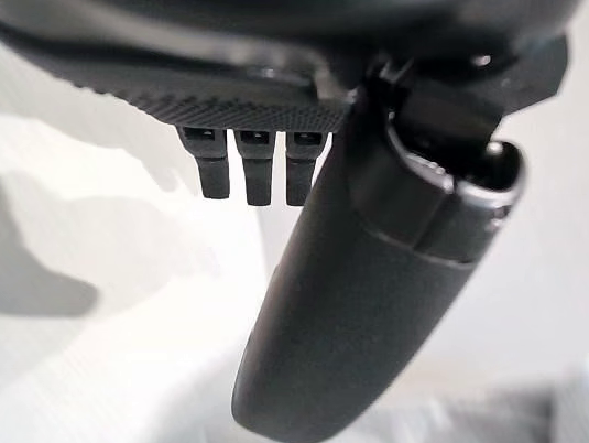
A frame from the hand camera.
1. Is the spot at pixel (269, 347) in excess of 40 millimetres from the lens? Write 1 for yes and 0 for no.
1
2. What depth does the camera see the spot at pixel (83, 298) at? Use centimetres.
~19.1 centimetres
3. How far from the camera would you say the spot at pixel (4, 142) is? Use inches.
~6.5 inches
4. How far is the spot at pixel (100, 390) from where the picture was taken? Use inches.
~8.2 inches
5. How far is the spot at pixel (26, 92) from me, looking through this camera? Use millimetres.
~171 millimetres
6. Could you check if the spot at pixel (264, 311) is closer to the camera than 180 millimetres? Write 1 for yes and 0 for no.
1
